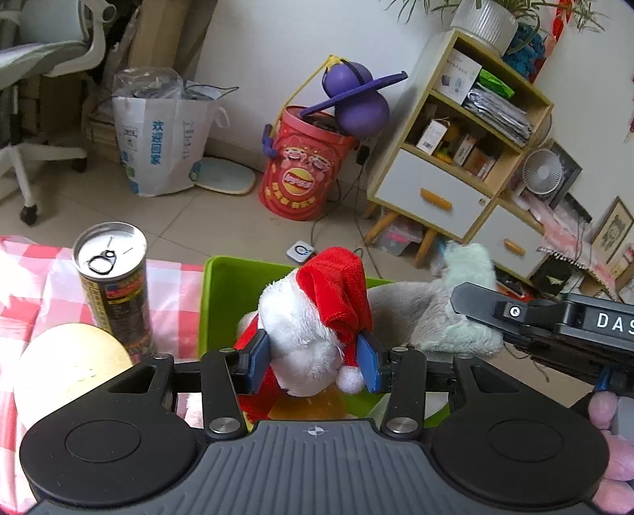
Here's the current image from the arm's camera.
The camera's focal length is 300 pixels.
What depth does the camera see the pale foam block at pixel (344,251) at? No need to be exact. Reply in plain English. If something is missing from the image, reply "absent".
absent

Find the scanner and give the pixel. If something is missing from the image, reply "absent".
absent

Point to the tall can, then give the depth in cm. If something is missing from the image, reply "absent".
(113,286), 15 centimeters

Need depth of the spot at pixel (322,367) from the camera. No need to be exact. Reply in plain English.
It's roughly 14 centimeters from the lens.

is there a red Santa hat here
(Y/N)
Y

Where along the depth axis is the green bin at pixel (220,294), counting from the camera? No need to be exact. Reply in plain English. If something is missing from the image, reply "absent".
Close to 30 centimeters.

